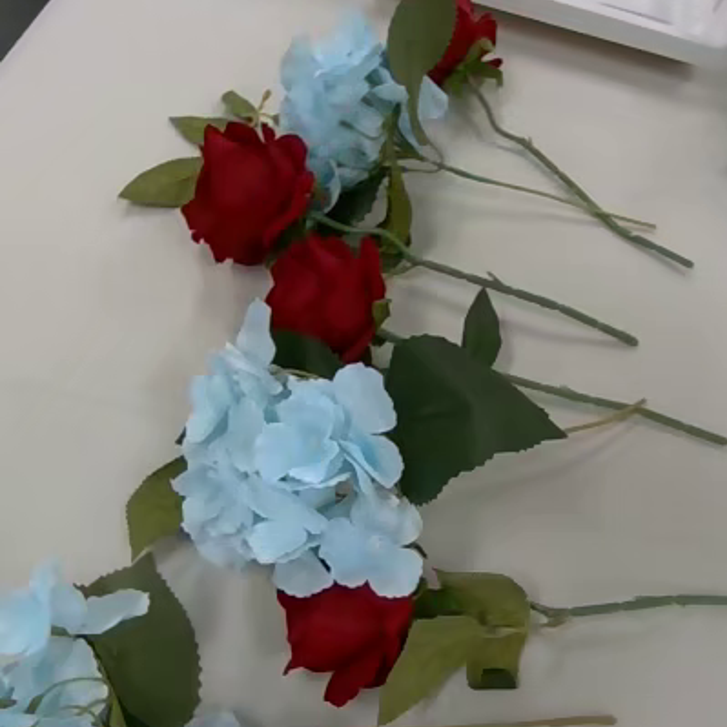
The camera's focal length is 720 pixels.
Ranking the red rose at column 245, row 192 and the green stem at column 527, row 144 by depth, the farther comes out as the green stem.
A grasp on the red rose at column 245, row 192 requires a jaw opening of about 7.1 cm.
The straight-line distance between the green stem at column 527, row 144 and the red flower at column 359, row 638 is 42.7 cm.
